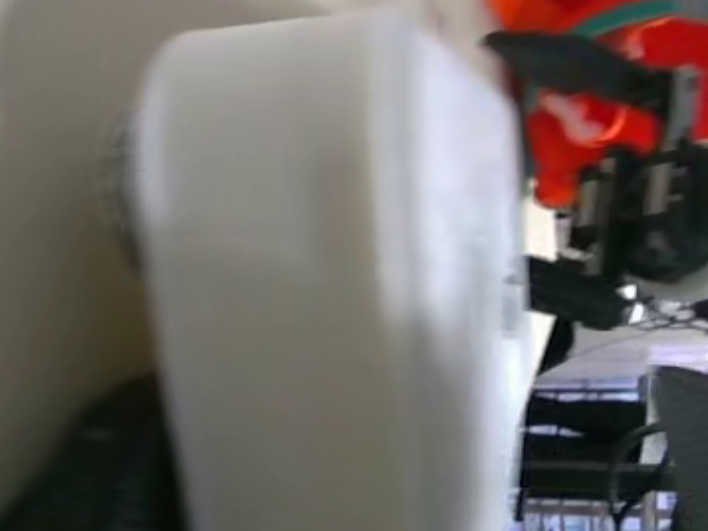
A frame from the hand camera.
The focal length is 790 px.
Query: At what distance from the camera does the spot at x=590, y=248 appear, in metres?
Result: 0.304 metres
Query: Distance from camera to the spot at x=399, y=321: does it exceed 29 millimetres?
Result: yep
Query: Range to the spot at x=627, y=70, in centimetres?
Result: 29.3 centimetres
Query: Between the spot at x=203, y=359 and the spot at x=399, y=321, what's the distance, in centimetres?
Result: 1.8 centimetres
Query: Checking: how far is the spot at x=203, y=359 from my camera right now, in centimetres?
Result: 7.0 centimetres
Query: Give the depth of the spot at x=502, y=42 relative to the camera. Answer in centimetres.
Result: 28.8 centimetres
